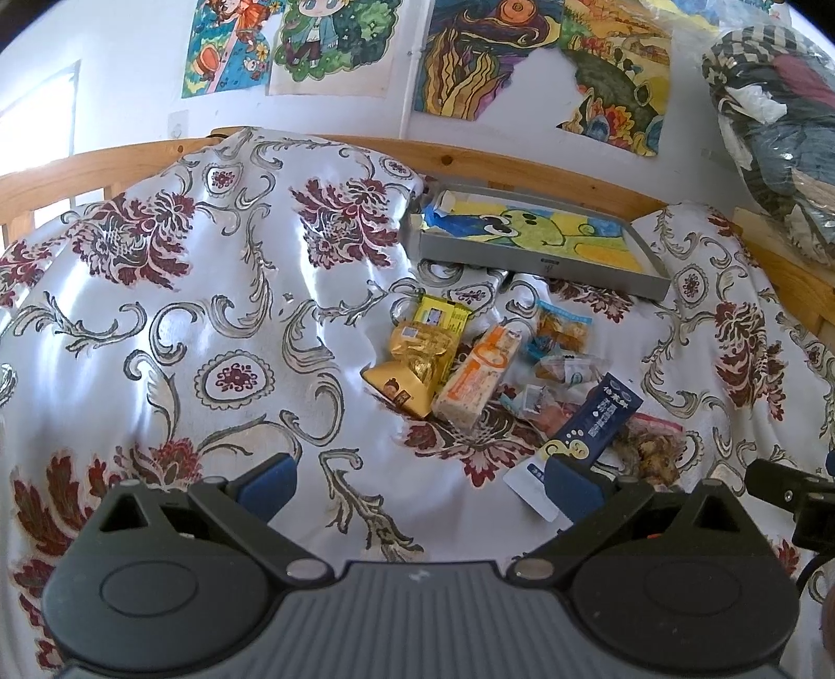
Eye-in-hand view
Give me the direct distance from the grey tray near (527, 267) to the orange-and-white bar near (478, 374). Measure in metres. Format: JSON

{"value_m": 0.215}

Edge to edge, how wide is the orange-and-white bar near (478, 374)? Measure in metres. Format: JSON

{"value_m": 0.035}

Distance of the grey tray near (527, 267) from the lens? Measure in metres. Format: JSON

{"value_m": 0.471}

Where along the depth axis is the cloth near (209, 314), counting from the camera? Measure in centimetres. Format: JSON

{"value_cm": 31.5}

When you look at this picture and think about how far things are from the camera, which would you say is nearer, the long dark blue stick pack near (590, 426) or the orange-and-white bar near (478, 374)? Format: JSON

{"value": "long dark blue stick pack"}

